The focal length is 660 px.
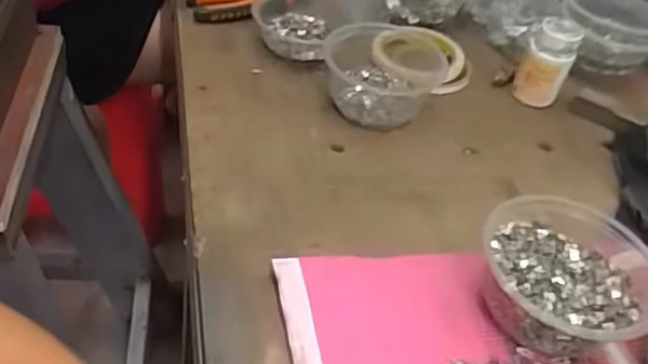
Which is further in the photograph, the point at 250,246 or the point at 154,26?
the point at 154,26

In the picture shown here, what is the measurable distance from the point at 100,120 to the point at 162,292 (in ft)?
1.10

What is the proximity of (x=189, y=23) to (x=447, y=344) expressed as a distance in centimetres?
44.4

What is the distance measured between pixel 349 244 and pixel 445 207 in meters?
0.10

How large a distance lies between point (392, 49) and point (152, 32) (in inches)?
16.34

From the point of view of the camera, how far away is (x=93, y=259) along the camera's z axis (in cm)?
107.7

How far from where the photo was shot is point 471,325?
490 mm

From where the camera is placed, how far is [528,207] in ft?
1.67

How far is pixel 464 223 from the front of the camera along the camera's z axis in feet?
1.98

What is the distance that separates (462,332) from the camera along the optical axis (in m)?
0.48

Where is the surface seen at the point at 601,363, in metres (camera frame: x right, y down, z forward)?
(0.186, 0.122, 0.486)

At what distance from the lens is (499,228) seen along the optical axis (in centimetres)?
49.4

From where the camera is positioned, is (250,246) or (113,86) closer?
(250,246)

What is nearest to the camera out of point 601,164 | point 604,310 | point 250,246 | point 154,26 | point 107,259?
point 604,310

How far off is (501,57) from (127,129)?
1.00 m

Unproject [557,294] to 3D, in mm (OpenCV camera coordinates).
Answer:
(150, 72, 459)

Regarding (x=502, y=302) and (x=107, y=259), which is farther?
(x=107, y=259)

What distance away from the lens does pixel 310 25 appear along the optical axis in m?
0.72

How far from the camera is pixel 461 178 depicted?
620 millimetres

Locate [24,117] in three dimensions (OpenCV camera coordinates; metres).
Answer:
(-0.289, -0.062, 0.604)

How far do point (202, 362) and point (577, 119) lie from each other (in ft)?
1.50

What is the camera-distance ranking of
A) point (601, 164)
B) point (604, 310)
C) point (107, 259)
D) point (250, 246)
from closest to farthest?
point (604, 310) < point (250, 246) < point (601, 164) < point (107, 259)

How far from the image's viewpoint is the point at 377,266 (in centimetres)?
51.2
